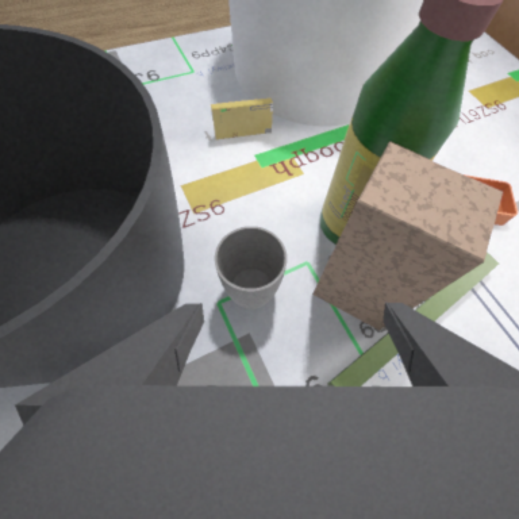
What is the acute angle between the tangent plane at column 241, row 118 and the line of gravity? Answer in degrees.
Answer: 0 degrees
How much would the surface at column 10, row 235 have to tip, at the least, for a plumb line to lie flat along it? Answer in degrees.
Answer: 90 degrees
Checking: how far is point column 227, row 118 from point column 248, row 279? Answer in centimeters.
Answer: 15.9 centimeters
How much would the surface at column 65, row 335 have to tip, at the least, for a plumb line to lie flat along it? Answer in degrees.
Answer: 5 degrees
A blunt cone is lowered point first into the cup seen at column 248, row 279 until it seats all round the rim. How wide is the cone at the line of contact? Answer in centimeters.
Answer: 4.3 centimeters
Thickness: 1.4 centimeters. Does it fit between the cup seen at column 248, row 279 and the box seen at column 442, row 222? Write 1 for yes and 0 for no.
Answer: 1
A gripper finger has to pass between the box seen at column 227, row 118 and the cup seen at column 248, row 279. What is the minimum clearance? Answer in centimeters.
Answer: 14.2 centimeters
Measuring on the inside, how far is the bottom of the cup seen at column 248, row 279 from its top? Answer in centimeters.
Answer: 5.5 centimeters
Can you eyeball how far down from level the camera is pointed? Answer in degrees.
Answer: 64 degrees
